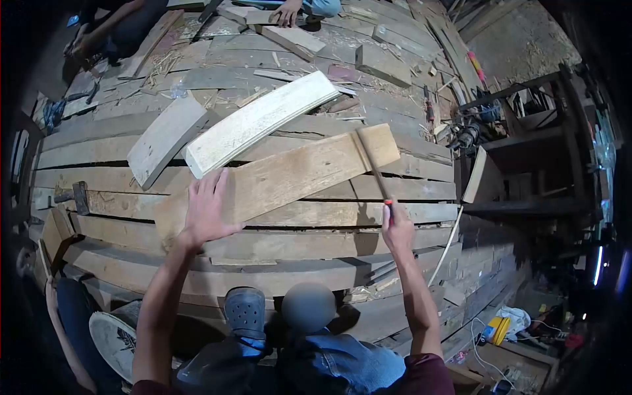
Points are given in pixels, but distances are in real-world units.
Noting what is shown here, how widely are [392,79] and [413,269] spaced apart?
80.7 cm

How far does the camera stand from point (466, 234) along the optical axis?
942 millimetres

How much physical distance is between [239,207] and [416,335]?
1.545 feet

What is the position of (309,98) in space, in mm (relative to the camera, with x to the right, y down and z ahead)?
(-32, -277, 527)

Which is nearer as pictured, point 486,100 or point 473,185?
point 473,185

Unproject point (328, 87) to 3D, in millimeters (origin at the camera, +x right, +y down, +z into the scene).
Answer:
(24, -328, 551)

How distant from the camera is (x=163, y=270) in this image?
253mm

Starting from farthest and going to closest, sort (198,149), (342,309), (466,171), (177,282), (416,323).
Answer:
(466,171) → (342,309) → (198,149) → (416,323) → (177,282)

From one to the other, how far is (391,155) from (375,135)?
0.08m

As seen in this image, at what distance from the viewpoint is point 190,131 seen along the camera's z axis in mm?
397

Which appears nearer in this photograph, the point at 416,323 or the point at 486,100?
the point at 416,323

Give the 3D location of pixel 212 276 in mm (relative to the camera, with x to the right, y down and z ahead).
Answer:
(-283, 210, 447)

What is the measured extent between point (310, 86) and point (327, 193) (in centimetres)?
32.0

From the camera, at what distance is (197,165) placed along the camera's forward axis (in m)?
0.42

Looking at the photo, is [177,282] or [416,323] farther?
[416,323]

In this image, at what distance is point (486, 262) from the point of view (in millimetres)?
1064

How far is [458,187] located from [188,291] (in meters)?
1.23

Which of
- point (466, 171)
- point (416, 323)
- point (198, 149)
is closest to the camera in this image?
point (416, 323)

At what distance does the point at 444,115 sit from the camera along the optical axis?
920mm

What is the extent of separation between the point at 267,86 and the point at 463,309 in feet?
5.37

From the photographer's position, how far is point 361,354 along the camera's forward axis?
0.24 metres

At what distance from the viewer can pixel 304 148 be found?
465 mm

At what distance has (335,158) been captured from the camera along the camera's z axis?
0.49 meters
